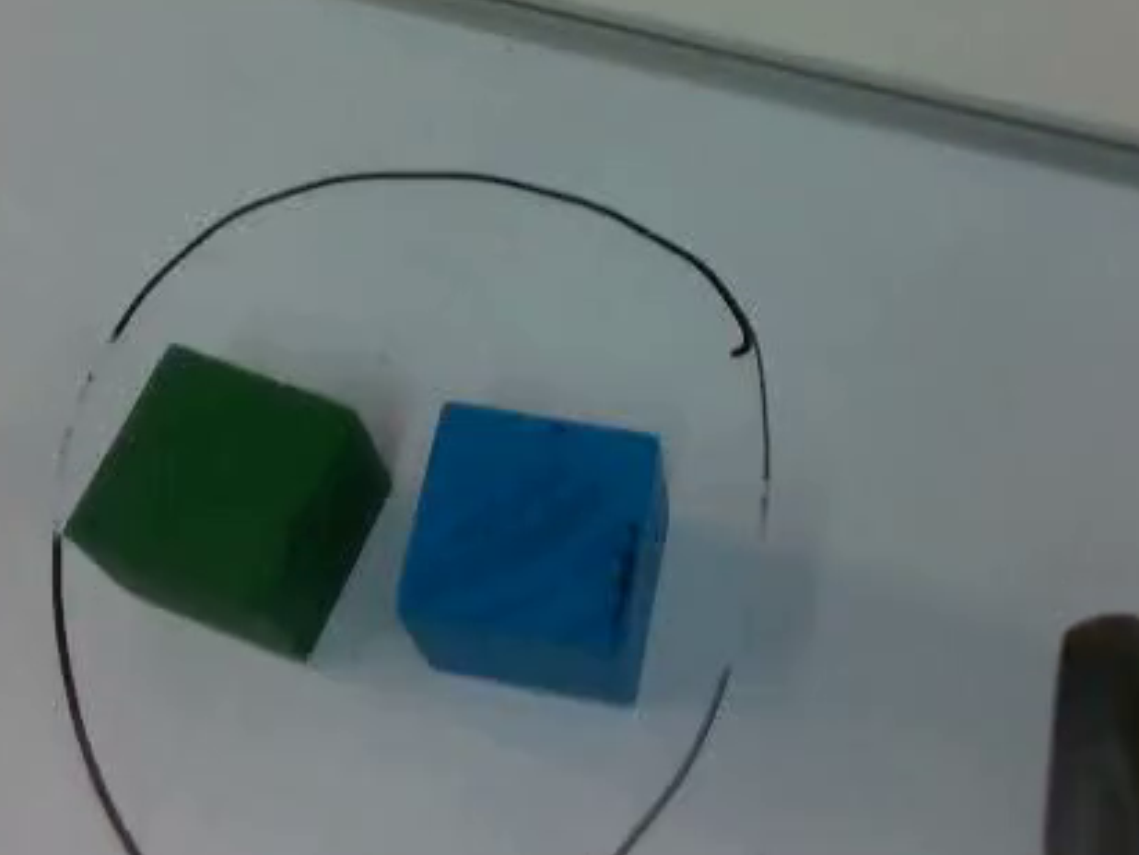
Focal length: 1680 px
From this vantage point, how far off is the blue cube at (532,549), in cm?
35.4 centimetres
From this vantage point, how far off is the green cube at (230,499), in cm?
36.8 centimetres
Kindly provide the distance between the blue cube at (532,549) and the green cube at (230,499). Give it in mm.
68 millimetres
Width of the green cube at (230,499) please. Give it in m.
0.064 metres
